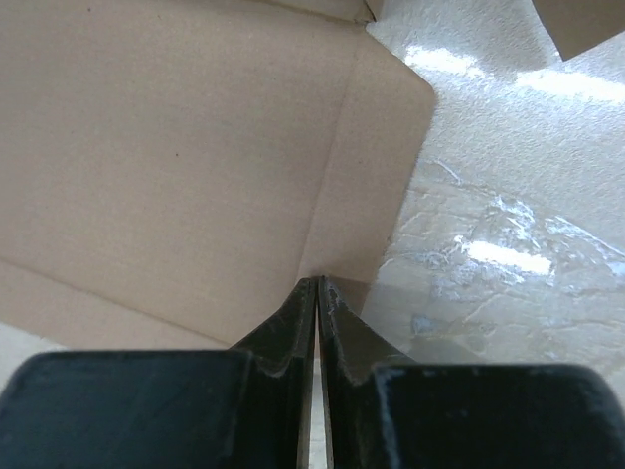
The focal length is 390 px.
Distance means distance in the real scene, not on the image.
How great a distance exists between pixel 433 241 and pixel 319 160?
4.9 cm

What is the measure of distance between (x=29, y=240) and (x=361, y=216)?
149 mm

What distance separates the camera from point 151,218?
157 millimetres

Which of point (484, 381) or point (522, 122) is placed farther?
point (522, 122)

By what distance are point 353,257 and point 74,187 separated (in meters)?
0.118

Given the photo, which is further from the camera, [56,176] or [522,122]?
[56,176]

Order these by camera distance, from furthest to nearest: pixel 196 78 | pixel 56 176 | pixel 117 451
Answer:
1. pixel 56 176
2. pixel 196 78
3. pixel 117 451

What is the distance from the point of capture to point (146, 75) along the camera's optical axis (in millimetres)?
140

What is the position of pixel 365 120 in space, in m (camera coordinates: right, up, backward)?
(0.017, 0.038, -0.129)

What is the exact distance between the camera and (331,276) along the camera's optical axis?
14.8cm

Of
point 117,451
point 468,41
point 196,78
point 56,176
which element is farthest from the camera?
point 56,176

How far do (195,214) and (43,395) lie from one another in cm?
12.5

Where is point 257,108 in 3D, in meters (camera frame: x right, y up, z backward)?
(-0.019, 0.043, -0.135)

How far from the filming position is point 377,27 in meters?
0.121

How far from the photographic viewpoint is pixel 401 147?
129 mm

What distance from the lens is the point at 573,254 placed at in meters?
0.128

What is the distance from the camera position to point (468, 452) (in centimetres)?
2.8

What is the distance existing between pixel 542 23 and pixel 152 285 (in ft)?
0.551

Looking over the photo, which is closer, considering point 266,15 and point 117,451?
point 117,451

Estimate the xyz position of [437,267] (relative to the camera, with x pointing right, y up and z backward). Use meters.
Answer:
(0.045, -0.012, -0.139)

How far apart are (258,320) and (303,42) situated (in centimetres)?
10.5

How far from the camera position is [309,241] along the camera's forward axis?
0.146 m

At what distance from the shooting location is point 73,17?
14.0 cm
